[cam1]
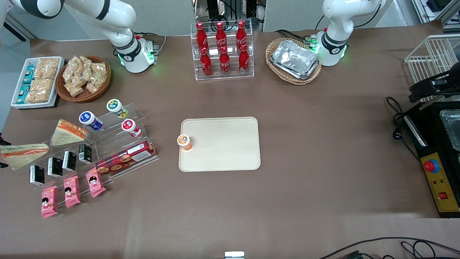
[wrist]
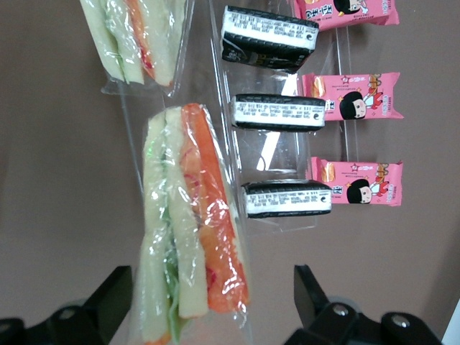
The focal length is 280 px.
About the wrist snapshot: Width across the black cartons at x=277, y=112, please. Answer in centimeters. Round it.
That'd be about 3 cm.
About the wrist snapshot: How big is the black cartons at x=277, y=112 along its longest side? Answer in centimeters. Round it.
Roughly 7 cm at its longest.
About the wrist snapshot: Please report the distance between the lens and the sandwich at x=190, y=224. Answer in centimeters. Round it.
That's 14 cm.
